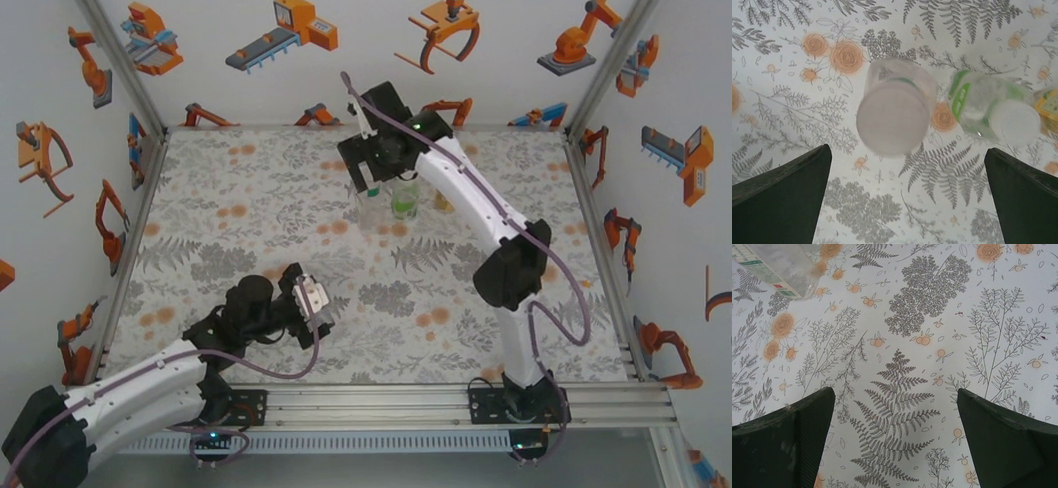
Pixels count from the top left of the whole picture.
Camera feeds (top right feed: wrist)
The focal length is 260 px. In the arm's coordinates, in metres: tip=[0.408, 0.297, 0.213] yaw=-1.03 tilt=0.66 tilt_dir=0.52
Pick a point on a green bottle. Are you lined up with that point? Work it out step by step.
Green bottle: pixel (975, 101)
Going straight down, the gripper lands at: (907, 151)
Gap right in the image ≈ 0.060 m
Gap up in the image ≈ 0.016 m
Image right, in the arm's axes = (cos(yaw), sin(yaw)) = (cos(-1.03), sin(-1.03)) = (0.515, -0.857)
Image up, in the arm's axes = (-sin(yaw), cos(yaw)) = (0.857, 0.515)
Move = gap right × image right + gap up × image up = 0.060 × (0.515, -0.857) + 0.016 × (0.857, 0.515) = (0.045, -0.043) m
New position = tip + move = (0.408, 0.297) + (0.045, -0.043) = (0.453, 0.254) m
Length of the move = √(0.045² + (-0.043)²) = 0.062 m
Lined up (within 0.02 m)? 0.062 ≥ 0.02, so no
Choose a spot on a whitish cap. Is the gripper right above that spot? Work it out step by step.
Whitish cap: pixel (893, 117)
Going straight down, the gripper lands at: (907, 151)
Gap right in the image ≈ -0.008 m
Gap up in the image ≈ 0.022 m
Image right, in the arm's axes = (cos(yaw), sin(yaw)) = (cos(-1.03), sin(-1.03)) = (0.515, -0.857)
Image up, in the arm's axes = (-sin(yaw), cos(yaw)) = (0.857, 0.515)
Move = gap right × image right + gap up × image up = -0.008 × (0.515, -0.857) + 0.022 × (0.857, 0.515) = (0.015, 0.018) m
New position = tip + move = (0.408, 0.297) + (0.015, 0.018) = (0.423, 0.315) m
Length of the move = √(0.015² + 0.018²) = 0.023 m
Lined up (within 0.02 m)? 0.023 ≥ 0.02, so no
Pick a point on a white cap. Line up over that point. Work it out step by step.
White cap: pixel (1016, 123)
Going straight down, the gripper lands at: (907, 151)
Gap right in the image ≈ 0.078 m
Gap up in the image ≈ 0.007 m
Image right, in the arm's axes = (cos(yaw), sin(yaw)) = (cos(-1.03), sin(-1.03)) = (0.515, -0.857)
Image up, in the arm's axes = (-sin(yaw), cos(yaw)) = (0.857, 0.515)
Move = gap right × image right + gap up × image up = 0.078 × (0.515, -0.857) + 0.007 × (0.857, 0.515) = (0.046, -0.063) m
New position = tip + move = (0.408, 0.297) + (0.046, -0.063) = (0.454, 0.234) m
Length of the move = √(0.046² + (-0.063)²) = 0.078 m
Lined up before moving (within 0.02 m)? 0.078 ≥ 0.02, so no
